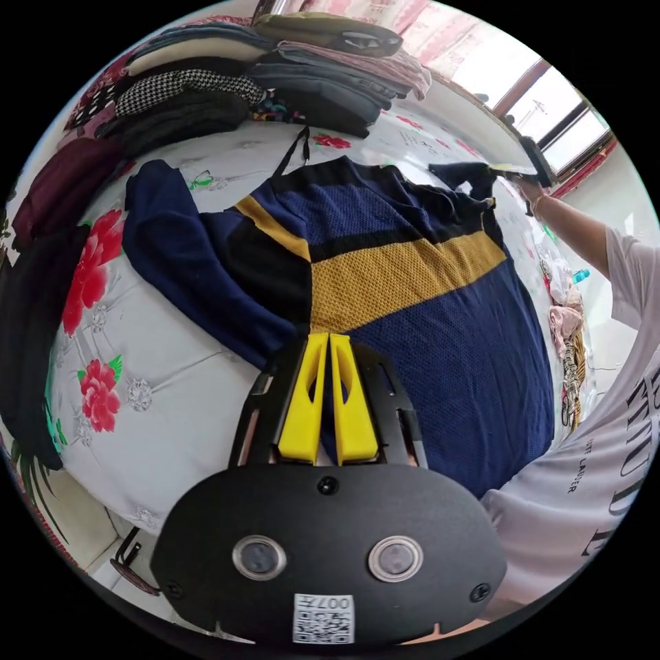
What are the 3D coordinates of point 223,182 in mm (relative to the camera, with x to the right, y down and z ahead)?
(-157, -222, 201)

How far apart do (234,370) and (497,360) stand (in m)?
0.363

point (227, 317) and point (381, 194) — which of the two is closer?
point (227, 317)

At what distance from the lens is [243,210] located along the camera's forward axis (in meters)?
0.194

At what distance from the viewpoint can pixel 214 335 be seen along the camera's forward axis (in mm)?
159

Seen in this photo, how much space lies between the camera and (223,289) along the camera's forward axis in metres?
0.153

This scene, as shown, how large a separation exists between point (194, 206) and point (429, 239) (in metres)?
0.333

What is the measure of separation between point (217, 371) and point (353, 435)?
0.142m

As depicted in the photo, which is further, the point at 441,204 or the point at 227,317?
the point at 441,204

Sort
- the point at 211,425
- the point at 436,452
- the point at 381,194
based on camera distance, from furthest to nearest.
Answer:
the point at 381,194
the point at 436,452
the point at 211,425

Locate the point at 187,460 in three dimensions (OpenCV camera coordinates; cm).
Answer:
(-13.2, 11.3, 12.4)

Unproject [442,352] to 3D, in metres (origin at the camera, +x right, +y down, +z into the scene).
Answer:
(0.135, 0.020, 0.215)

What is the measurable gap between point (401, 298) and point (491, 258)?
29.4 centimetres

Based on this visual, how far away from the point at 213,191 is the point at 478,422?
48.9cm

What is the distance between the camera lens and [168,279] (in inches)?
5.96

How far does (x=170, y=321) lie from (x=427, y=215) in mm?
397

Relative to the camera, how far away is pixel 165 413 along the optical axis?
0.427ft

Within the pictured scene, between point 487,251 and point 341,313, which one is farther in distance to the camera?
point 487,251

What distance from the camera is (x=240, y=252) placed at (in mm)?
173

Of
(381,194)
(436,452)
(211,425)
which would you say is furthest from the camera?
(381,194)

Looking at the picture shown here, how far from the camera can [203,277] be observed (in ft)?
0.496

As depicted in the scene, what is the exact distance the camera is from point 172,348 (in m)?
0.146

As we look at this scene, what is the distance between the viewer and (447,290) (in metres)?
0.241
